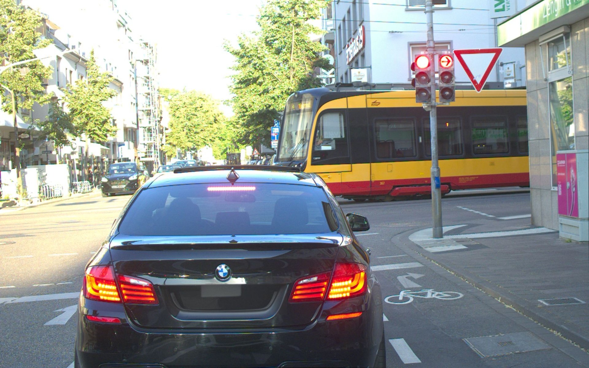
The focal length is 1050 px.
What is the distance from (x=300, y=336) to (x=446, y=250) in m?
10.6

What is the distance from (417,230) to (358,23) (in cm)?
3863

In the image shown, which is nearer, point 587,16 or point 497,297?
point 497,297

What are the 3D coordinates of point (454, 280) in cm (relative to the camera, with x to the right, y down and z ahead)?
(190, 117, 1234)

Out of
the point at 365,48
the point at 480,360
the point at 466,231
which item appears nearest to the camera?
the point at 480,360

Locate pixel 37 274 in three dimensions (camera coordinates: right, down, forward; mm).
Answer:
(-3479, 1277, 14338)

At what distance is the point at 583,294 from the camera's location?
33.8ft

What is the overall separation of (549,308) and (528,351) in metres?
1.61

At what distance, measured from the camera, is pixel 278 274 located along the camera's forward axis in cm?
564

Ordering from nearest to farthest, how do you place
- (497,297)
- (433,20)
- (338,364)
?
(338,364), (497,297), (433,20)

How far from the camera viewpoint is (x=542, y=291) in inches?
417

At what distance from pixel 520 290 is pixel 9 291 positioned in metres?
6.08

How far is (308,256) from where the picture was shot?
5.59 metres

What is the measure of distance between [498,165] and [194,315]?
2769 centimetres

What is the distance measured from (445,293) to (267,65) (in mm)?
39576

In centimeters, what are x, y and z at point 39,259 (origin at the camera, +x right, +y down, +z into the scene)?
(-400, 124, 1659)

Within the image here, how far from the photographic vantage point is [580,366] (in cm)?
731

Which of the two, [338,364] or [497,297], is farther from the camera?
[497,297]

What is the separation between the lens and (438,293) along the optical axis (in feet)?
37.1

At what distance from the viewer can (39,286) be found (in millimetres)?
13137

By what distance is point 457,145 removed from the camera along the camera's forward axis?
31.9 meters

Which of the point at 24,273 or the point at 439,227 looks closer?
the point at 24,273

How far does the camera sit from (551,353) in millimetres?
7821
